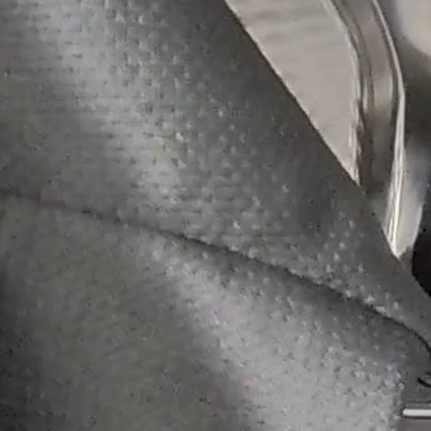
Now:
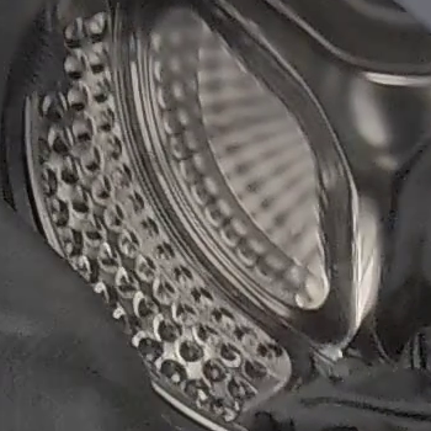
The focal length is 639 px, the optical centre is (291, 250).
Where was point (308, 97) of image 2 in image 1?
out of view
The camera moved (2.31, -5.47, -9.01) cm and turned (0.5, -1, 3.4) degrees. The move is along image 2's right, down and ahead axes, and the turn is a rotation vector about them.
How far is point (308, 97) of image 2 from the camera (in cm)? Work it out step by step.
Same point in image 1: out of view, so can't triangulate
Depth ≈ 48.6 cm
